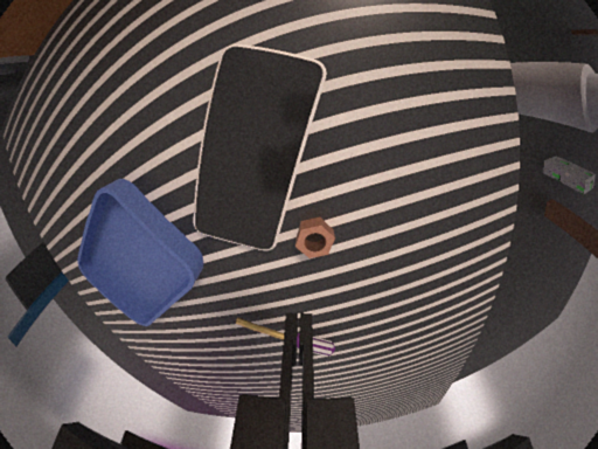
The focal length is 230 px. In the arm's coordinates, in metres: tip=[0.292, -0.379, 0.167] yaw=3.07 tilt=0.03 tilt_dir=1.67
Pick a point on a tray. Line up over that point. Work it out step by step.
Tray: at (136, 254)
Where the gripper would land: (300, 234)
Offset right in the image ≈ -0.167 m
Offset up in the image ≈ -0.036 m
Image right, in the arm's axes = (cos(yaw), sin(yaw)) = (cos(3.07), sin(3.07)) = (-0.997, 0.072)
Image up, in the arm's axes = (-sin(yaw), cos(yaw)) = (-0.072, -0.997)
Move = offset right × image right + offset up × image up = -0.167 × (-0.997, 0.072) + (-0.036) × (-0.072, -0.997) = (0.169, 0.024) m
New position = tip + move = (0.292, -0.379) + (0.169, 0.024) = (0.461, -0.355) m
Length of the move = √(0.169² + 0.024²) = 0.171 m
Lined up already (within 0.02 m)? 0.171 ≥ 0.02, so no
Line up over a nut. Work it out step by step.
Nut: at (314, 246)
Where the gripper would land: (300, 234)
Offset right in the image ≈ 0.011 m
Offset up in the image ≈ -0.014 m
Image right, in the arm's axes = (cos(yaw), sin(yaw)) = (cos(3.07), sin(3.07)) = (-0.997, 0.072)
Image up, in the arm's axes = (-sin(yaw), cos(yaw)) = (-0.072, -0.997)
Move = offset right × image right + offset up × image up = 0.011 × (-0.997, 0.072) + (-0.014) × (-0.072, -0.997) = (-0.010, 0.015) m
New position = tip + move = (0.292, -0.379) + (-0.010, 0.015) = (0.282, -0.364) m
Length of the move = √((-0.010)² + 0.015²) = 0.018 m
Lined up already (within 0.02 m)? 0.018 < 0.02, so yes
